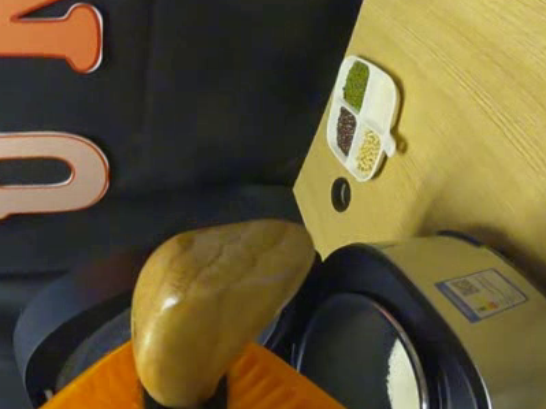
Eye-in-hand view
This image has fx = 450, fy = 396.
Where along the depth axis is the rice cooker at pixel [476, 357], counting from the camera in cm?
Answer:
20.8 cm
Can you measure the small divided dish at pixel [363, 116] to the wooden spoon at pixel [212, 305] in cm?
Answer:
56.5 cm
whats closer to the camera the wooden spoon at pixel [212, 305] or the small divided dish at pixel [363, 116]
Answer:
the wooden spoon
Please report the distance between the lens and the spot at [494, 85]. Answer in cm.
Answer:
37.1 cm
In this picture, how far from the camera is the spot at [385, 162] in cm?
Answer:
59.4 cm
